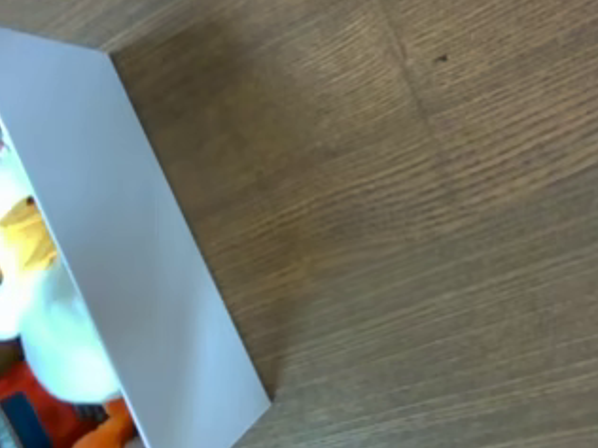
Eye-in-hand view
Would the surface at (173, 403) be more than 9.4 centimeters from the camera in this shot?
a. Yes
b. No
a. Yes
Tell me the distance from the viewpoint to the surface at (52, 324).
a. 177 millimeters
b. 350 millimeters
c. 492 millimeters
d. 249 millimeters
d. 249 millimeters
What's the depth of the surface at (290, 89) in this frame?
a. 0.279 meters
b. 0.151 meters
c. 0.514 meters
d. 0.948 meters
a. 0.279 meters
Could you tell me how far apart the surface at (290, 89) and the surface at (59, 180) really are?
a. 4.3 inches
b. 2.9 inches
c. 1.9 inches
a. 4.3 inches
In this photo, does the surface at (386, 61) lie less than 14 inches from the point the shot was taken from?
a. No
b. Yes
b. Yes
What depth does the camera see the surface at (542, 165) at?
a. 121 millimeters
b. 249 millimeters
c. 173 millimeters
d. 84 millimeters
b. 249 millimeters
